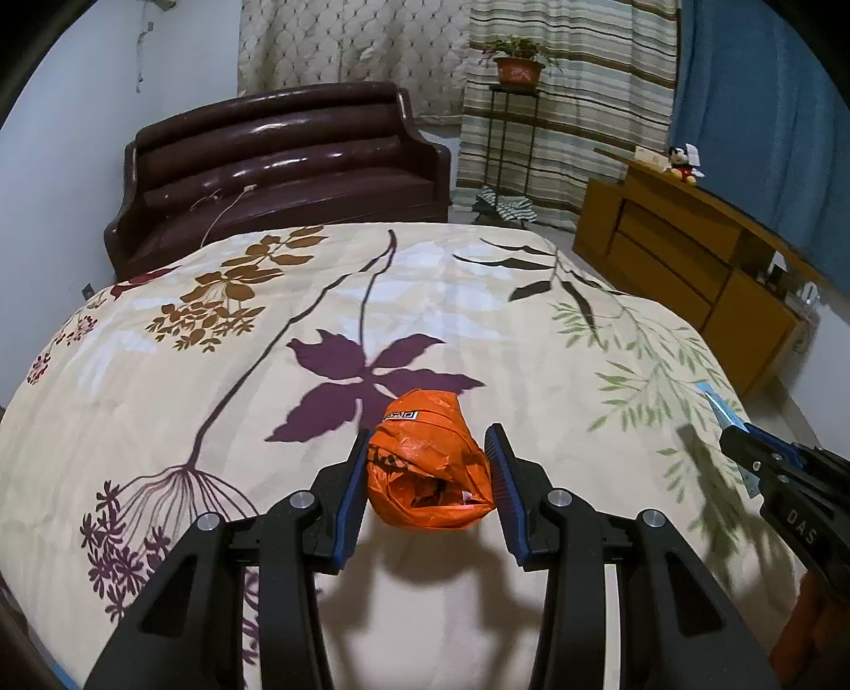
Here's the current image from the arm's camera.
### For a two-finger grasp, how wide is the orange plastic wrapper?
40 millimeters

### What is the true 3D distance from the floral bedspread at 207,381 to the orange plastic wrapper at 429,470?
182 millimeters

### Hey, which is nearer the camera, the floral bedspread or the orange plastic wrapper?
the orange plastic wrapper

